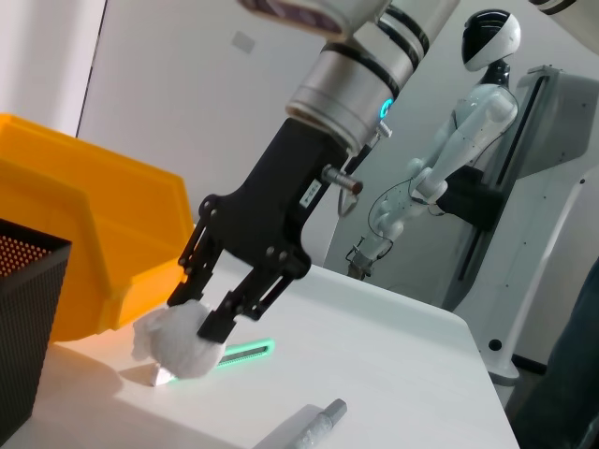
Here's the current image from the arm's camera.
Report the depth value at the ball at (180, 345). Answer in centimeters. Roughly is fine.
Answer:
35
Estimate the camera's range to the trash can at (89, 238). Answer in centimeters. Roughly is fine.
Answer:
37
The point at (233, 236) and the point at (29, 143): which one is nearer to the camera?
Answer:
point at (233, 236)
Is the point at (210, 108) more than 40 cm from where the picture was taken?
Answer:
yes
Am I right that the point at (128, 89) is closer to the camera than the point at (153, 383), or not?
Answer:
no
At what distance from the camera does the point at (299, 417) appear in centimeters? Roughly is fine.
Answer:
42
depth of the point at (454, 77)
Answer in centimeters. Roughly is fine.
Answer:
236
Judging from the image, how far is the point at (128, 89) from the trash can at (89, 238) in centimeters? Roughly is fine.
Answer:
49
